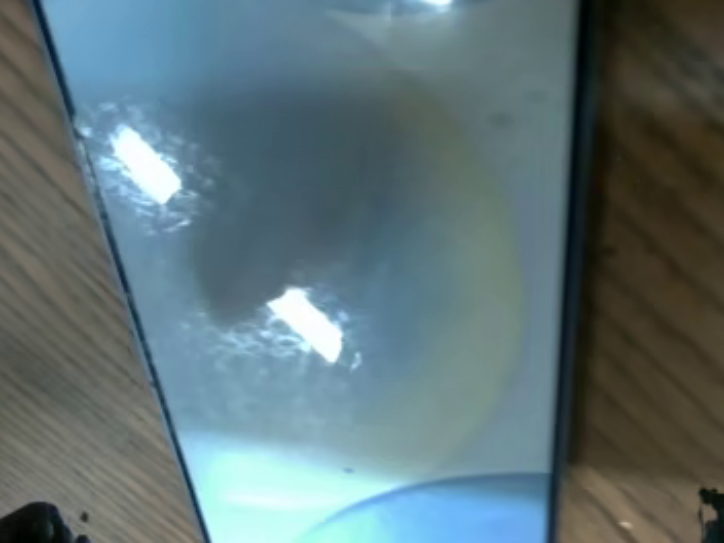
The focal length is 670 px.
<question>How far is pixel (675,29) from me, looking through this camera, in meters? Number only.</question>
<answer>0.088</answer>
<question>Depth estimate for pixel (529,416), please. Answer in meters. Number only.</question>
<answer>0.111</answer>
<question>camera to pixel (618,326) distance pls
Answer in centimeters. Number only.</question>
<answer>11.0</answer>
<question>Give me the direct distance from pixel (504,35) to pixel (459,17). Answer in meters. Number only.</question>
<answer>0.006</answer>
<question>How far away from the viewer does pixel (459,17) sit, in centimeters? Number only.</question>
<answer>8.4</answer>
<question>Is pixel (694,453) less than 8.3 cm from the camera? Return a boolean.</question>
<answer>false</answer>
